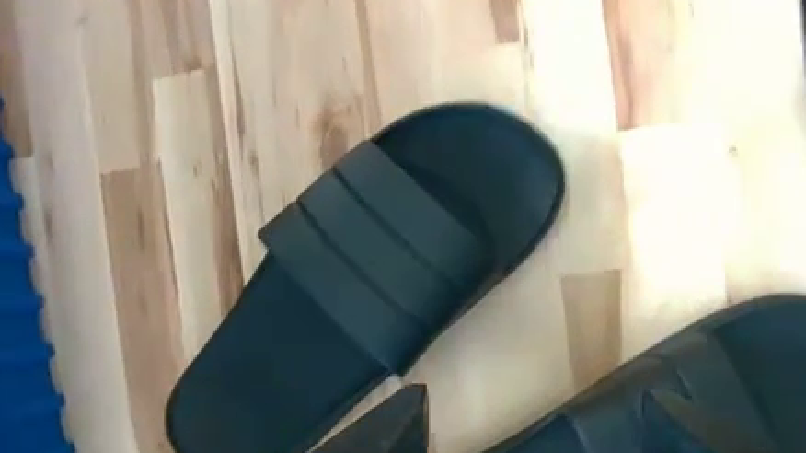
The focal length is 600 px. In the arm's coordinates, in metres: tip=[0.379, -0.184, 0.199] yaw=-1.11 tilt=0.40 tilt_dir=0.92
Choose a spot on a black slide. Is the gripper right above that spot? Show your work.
Black slide: pixel (414, 225)
Going straight down, the gripper lands at: (583, 351)
Gap right in the picture ≈ -0.074 m
Gap up in the picture ≈ 0.060 m
Picture right, in the arm's axes = (cos(yaw), sin(yaw)) = (cos(-1.11), sin(-1.11)) = (0.445, -0.896)
Picture up, in the arm's axes = (-sin(yaw), cos(yaw)) = (0.896, 0.445)
Move = gap right × picture right + gap up × picture up = -0.074 × (0.445, -0.896) + 0.060 × (0.896, 0.445) = (0.021, 0.093) m
Target = tip + move = (0.379, -0.184) + (0.021, 0.093) = (0.400, -0.091) m
Length of the move = √(0.021² + 0.093²) = 0.095 m
Lined up (within 0.02 m)? 0.095 ≥ 0.02, so no
